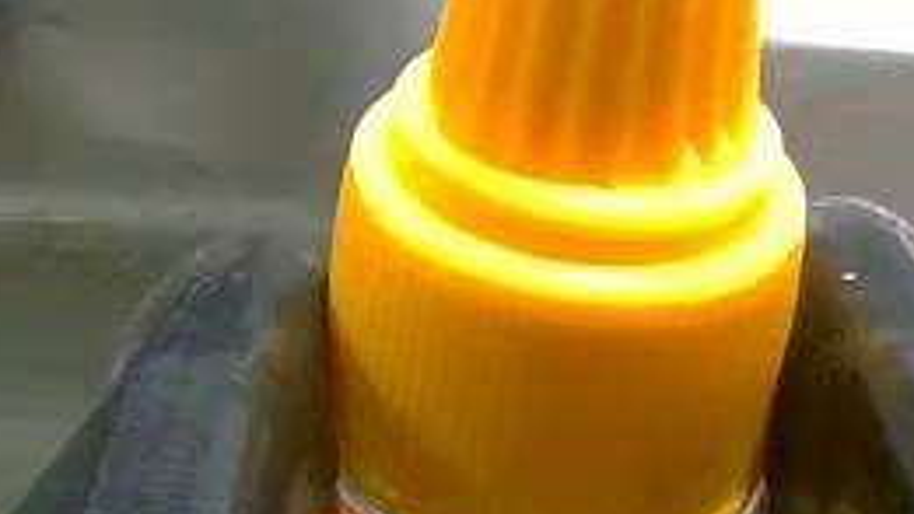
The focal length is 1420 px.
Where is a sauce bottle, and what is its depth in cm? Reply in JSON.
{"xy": [565, 267], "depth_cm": 7.2}
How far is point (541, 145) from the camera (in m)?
0.072
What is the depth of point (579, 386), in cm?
7.5
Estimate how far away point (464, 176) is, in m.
0.073
